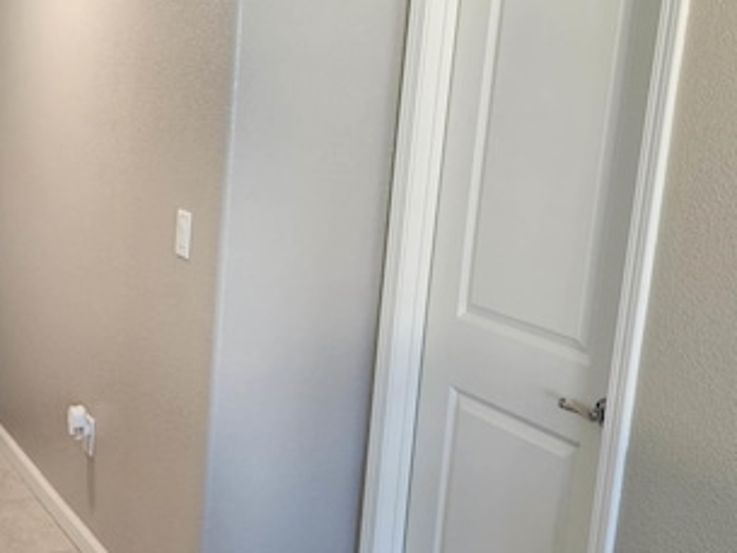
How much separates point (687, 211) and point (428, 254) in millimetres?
827

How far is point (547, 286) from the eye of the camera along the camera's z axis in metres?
2.28

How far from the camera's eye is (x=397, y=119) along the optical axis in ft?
8.37

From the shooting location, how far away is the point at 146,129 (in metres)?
2.74

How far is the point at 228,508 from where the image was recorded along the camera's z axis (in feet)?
8.39

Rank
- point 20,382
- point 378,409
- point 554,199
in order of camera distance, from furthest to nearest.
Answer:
point 20,382 > point 378,409 > point 554,199

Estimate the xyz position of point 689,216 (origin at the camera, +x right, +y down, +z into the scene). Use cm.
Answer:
(54, -10, 185)

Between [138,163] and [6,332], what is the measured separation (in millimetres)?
1476

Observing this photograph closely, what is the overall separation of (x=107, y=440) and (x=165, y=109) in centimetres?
102

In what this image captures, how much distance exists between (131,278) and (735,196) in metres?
1.65

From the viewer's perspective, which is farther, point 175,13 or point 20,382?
point 20,382

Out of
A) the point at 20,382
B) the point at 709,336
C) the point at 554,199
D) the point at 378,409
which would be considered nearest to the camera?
the point at 709,336

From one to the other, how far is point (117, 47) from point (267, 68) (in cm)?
73

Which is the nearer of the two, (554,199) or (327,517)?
(554,199)

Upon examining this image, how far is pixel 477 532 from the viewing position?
251 cm

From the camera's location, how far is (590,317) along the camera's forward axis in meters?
2.18

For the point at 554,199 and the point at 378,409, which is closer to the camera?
the point at 554,199

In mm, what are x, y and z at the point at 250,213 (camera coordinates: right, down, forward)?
(-272, -144, 2420)

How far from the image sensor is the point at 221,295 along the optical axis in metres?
2.42

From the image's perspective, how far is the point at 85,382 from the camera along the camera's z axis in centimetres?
319

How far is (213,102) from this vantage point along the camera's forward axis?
241 centimetres

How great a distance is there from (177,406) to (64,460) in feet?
3.19

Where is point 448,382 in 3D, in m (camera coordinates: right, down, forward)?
(0.19, 0.25, 2.56)
